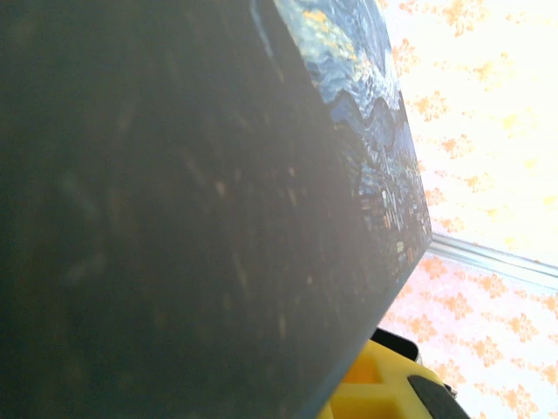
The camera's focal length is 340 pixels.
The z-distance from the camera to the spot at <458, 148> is 22.9 in.
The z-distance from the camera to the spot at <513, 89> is 18.4 in.
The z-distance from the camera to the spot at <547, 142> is 20.1 in.
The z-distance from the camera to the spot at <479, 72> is 18.4 in.
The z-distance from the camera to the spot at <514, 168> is 22.4 in.
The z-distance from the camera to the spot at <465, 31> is 17.1 in.
